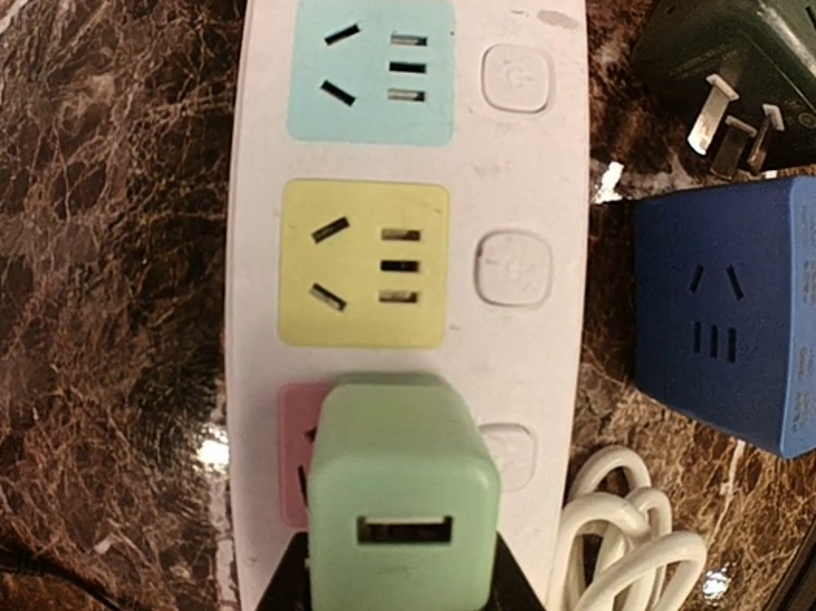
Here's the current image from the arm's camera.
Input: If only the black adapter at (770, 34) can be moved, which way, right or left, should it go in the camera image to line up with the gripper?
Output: left
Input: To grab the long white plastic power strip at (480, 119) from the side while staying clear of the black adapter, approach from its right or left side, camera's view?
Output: left
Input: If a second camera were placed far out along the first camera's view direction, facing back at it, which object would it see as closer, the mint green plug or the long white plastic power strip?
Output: the long white plastic power strip
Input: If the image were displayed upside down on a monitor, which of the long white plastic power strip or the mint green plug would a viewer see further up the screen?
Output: the mint green plug
